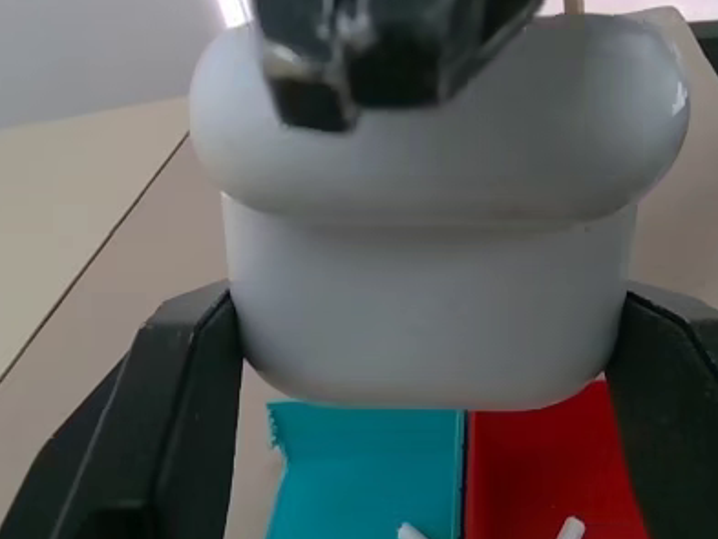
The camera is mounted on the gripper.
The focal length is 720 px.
In this picture, how far from the camera is pixel (117, 426)?
a: 6.6 centimetres
b: 3.4 centimetres
c: 12.9 centimetres
a
am i right that pixel (269, 534) is further from camera than pixel (496, 271)
a: Yes
b: No
a
Need the closer of pixel (395, 309) and pixel (284, 494) to the camera.
a: pixel (395, 309)
b: pixel (284, 494)
a
How far is pixel (486, 229) from where the picture was taken?
a: 15.7 centimetres
b: 64.3 centimetres
c: 7.8 centimetres
d: 31.8 centimetres
c
